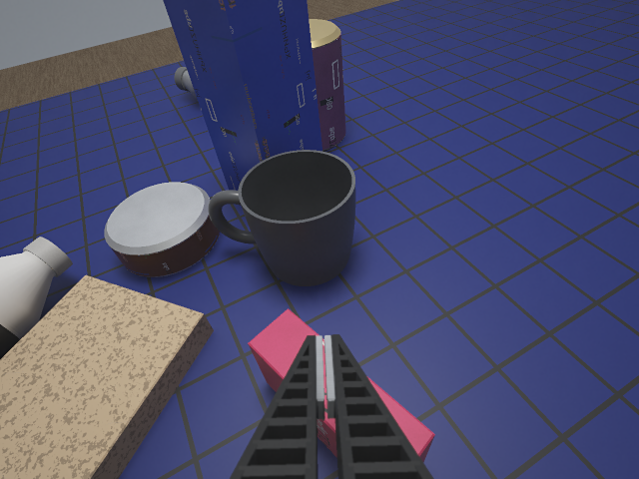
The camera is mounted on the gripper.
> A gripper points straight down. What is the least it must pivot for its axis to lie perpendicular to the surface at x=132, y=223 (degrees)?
0
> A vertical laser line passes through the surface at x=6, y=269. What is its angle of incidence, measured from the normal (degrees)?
41
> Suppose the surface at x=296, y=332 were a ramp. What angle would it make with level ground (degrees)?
0
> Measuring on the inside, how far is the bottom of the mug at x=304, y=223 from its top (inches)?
2.7
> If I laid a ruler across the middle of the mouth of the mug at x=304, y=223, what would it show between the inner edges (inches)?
2.9
